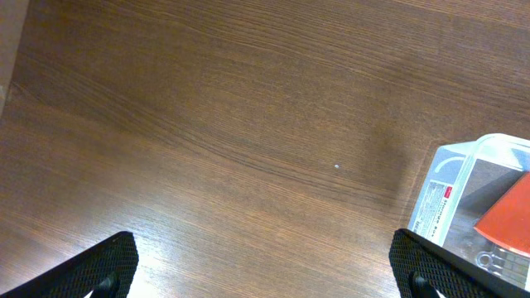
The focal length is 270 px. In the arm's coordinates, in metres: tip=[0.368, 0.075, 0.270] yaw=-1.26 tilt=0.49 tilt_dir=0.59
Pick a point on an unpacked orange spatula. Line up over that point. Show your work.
Unpacked orange spatula: pixel (503, 226)
Going straight down, the gripper lands at: (295, 176)
Offset right in the image ~ 0.244 m
Offset up in the image ~ -0.051 m
Image right, in the arm's axes = (cos(yaw), sin(yaw)) = (cos(-1.26), sin(-1.26)) = (0.306, -0.952)
Image up, in the arm's axes = (-sin(yaw), cos(yaw)) = (0.952, 0.306)
Move = offset right * image right + offset up * image up = 0.244 * (0.306, -0.952) + (-0.051) * (0.952, 0.306) = (0.026, -0.248) m
Target = tip + move = (0.368, 0.075) + (0.026, -0.248) = (0.394, -0.173) m
Length of the move = sqrt(0.026**2 + (-0.248)**2) = 0.249 m
Already lined up (within 0.02 m)? 0.249 >= 0.02, so no
